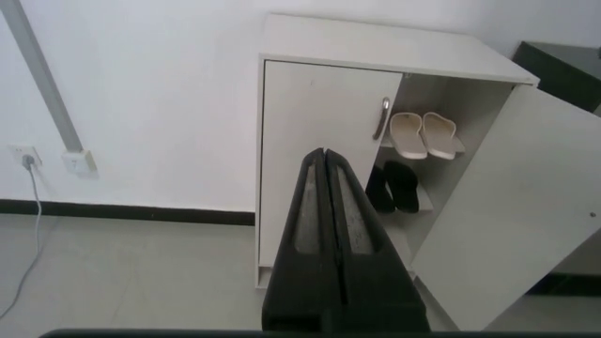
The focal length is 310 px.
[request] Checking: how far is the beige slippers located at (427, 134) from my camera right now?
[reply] around 678 mm
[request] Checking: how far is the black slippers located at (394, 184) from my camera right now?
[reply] around 853 mm
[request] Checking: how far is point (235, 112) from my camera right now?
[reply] around 810 mm
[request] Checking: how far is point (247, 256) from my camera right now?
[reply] around 994 mm
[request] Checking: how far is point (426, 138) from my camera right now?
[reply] around 666 mm
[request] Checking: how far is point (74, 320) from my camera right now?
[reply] around 802 mm
